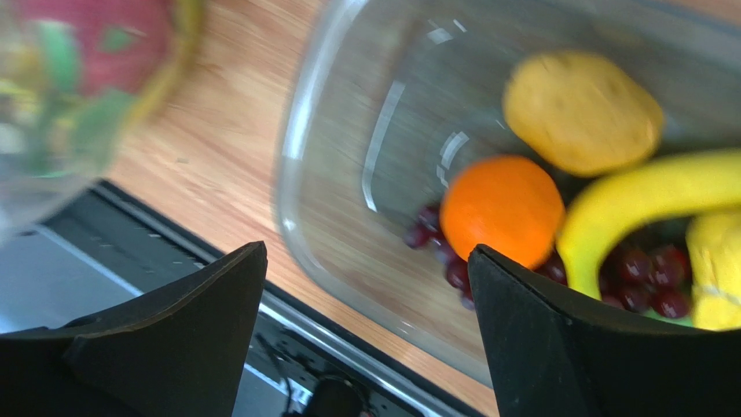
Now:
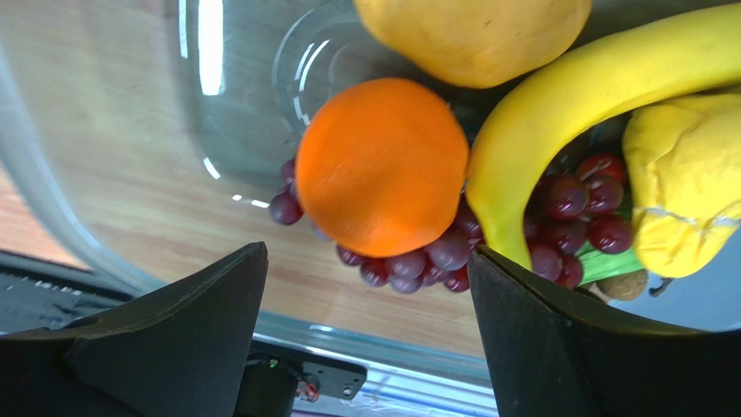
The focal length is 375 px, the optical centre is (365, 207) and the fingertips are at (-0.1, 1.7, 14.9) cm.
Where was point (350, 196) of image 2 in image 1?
[476, 228]
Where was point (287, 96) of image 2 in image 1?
[434, 162]
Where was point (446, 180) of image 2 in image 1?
[546, 228]
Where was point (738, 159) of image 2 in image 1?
out of view
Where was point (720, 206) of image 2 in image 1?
out of view
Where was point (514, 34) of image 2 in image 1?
[606, 143]
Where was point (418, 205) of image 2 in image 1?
[523, 243]
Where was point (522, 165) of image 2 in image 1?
[601, 226]
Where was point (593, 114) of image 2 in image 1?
[659, 206]
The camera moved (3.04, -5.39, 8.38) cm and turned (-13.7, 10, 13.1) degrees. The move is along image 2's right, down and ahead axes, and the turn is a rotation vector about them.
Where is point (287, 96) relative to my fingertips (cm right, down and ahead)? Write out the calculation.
Match in image 1: (434, 162)
Lens distortion: small
Corrected for the turn = (434, 162) rotated by (13.7, -10, -13.1) degrees = (347, 60)
Parallax in x = 347 − 287 = 60 px
Pixels from centre = 347 − 365 = -18 px
Depth = (focal length × move right − pixels from centre × move ahead) ÷ parallax = (375 × 3.04 − (-18) × 8.38) ÷ 60 = (1140 − (-150.84)) ÷ 60 = 1290.84 ÷ 60 = 21.5 cm
Right of the camera = (x − centre x) × depth ÷ focal length = (287 − 365) × 21.5 ÷ 375 = -4.5 cm
Down from the camera = (y − centre y) × depth ÷ focal length = (96 − 207) × 21.5 ÷ 375 = -6.4 cm
From the fingertips = (right, down, depth) − fingertips = (-4.5, -6.4, 21.5) − (-0.1, 1.7, 14.9) = (-4.4, -8.1, 6.6) cm
If I closed now, would that point be between the fingertips? no
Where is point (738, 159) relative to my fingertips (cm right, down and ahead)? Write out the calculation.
Match in image 1: out of view, so can't triangulate
Depth ≈ 14.7 cm
Right of the camera ≈ 14.8 cm
Down from the camera ≈ -1.9 cm
From the fingertips = (right, down, depth) − fingertips = (14.8, -1.9, 14.7) − (-0.1, 1.7, 14.9) = (14.9, -3.6, -0.2) cm
If I closed now, would that point be between the fingertips? no
